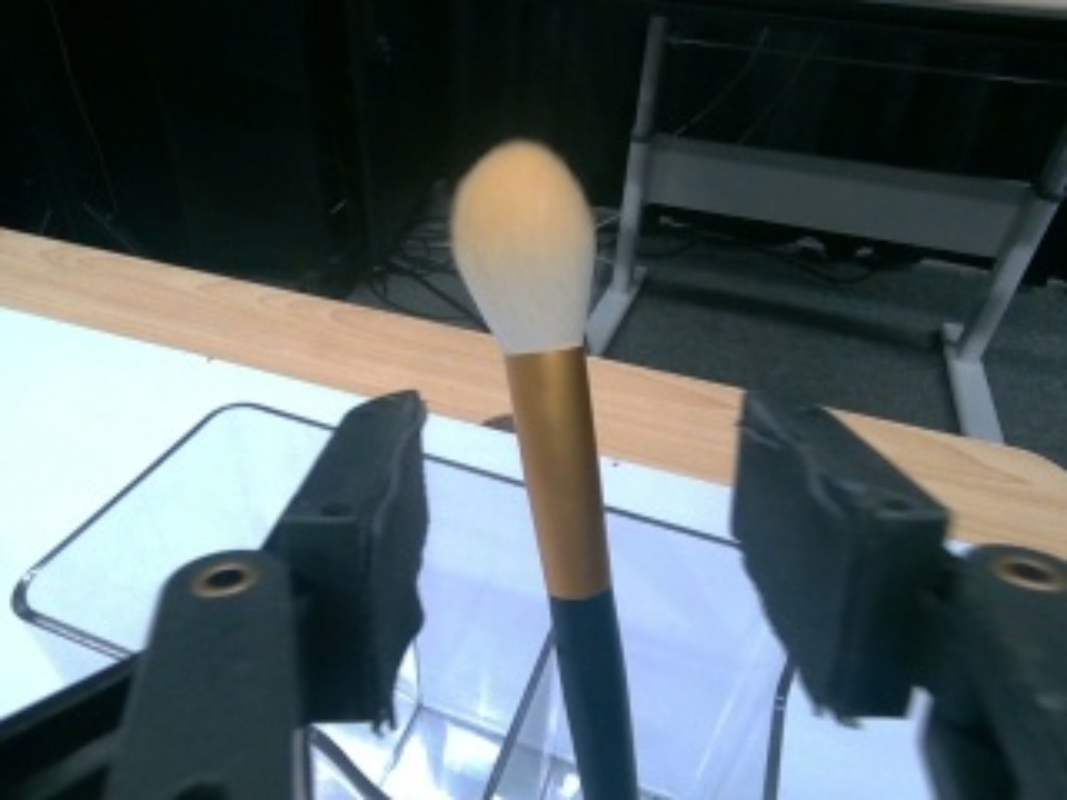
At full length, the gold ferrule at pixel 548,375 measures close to 45 millimeters.
